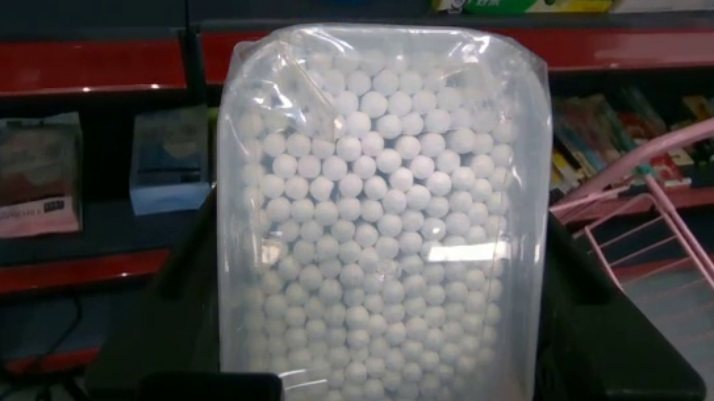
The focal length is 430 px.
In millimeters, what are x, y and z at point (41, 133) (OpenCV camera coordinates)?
(-518, -110, 673)

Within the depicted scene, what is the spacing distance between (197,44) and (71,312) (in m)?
0.887

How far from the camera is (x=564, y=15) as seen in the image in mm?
431

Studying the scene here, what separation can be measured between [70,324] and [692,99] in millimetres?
1530

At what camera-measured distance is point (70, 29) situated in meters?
0.305

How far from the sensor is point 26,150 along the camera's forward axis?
25.75 inches

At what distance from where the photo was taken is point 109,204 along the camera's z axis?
67.4cm

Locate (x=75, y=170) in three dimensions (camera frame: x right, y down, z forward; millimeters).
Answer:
(-447, -48, 657)

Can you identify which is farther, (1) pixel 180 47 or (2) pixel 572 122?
(2) pixel 572 122

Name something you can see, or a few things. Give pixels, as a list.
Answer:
- clear swab box (379, 188)

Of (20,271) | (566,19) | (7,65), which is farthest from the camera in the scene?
(20,271)

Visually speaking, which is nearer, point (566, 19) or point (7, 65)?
point (7, 65)

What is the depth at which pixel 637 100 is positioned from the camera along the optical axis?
100.0cm

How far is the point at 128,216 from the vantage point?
674 mm

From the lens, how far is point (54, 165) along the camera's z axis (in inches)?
25.58

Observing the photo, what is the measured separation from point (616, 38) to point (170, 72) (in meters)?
0.429

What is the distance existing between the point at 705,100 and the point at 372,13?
1.070 m

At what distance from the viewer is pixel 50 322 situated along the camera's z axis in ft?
3.035
